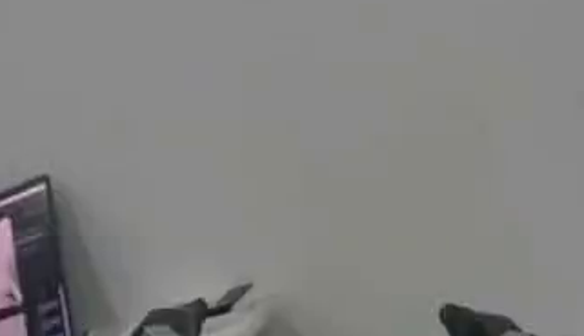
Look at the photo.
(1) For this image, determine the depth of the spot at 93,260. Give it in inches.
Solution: 32.8
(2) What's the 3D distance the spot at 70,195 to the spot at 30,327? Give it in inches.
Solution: 7.2
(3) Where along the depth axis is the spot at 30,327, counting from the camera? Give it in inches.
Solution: 31.3
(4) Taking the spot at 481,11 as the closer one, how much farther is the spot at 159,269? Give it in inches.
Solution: 6.3
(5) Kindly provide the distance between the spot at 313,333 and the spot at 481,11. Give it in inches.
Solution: 16.9
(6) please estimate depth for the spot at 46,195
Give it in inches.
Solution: 32.3
